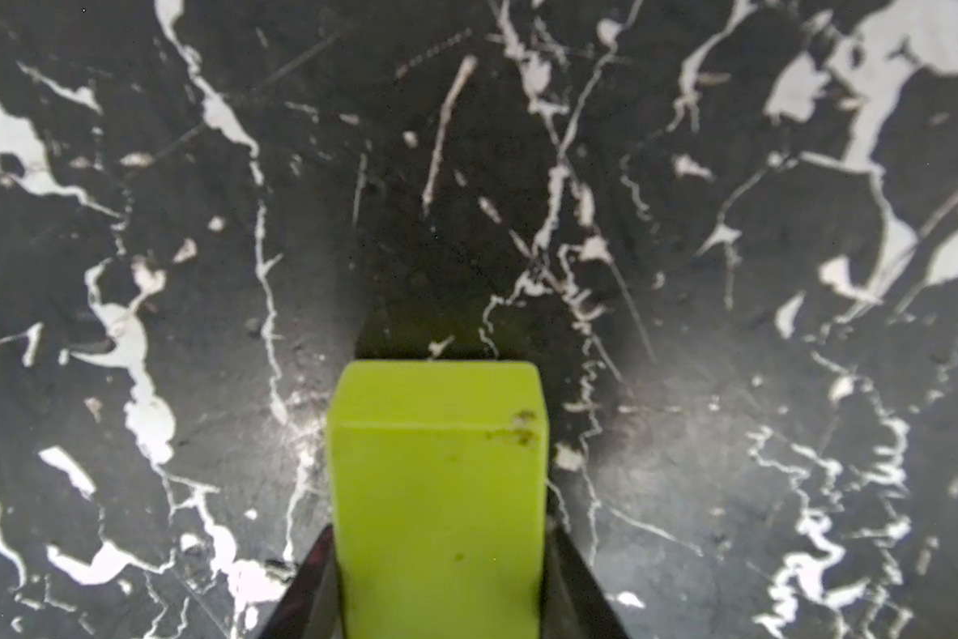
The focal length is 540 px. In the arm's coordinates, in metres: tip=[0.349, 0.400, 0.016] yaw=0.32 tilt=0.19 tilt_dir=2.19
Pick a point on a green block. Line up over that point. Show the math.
Green block: pixel (440, 433)
Spot straight below the gripper: (450, 549)
Offset right in the image ≈ 0.000 m
Offset up in the image ≈ 0.034 m
Image right, in the arm's axes = (cos(yaw), sin(yaw)) = (cos(0.32), sin(0.32)) = (0.949, 0.315)
Image up, in the arm's axes = (-sin(yaw), cos(yaw)) = (-0.315, 0.949)
Move = offset right × image right + offset up × image up = 0.000 × (0.949, 0.315) + 0.034 × (-0.315, 0.949) = (-0.011, 0.032) m
Goal = tip + move = (0.349, 0.400) + (-0.011, 0.032) = (0.338, 0.432) m
Length of the move = √((-0.011)² + 0.032²) = 0.034 m
Lined up to begin with (within 0.02 m)? 0.034 ≥ 0.02, so no
